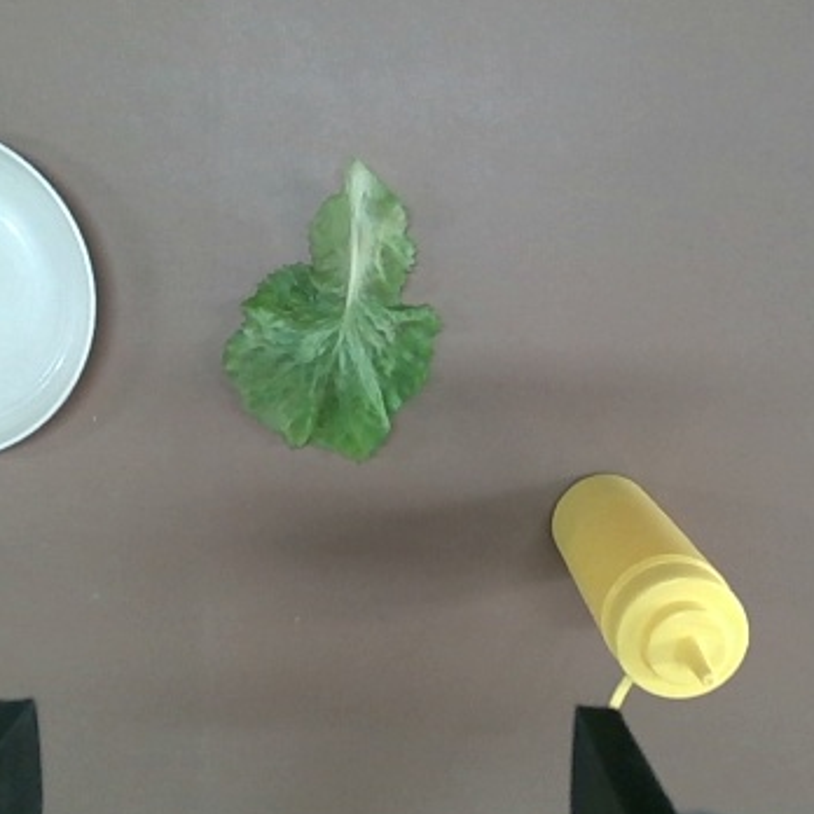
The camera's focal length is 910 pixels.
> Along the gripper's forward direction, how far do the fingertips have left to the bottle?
9.1 in
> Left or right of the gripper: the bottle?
right
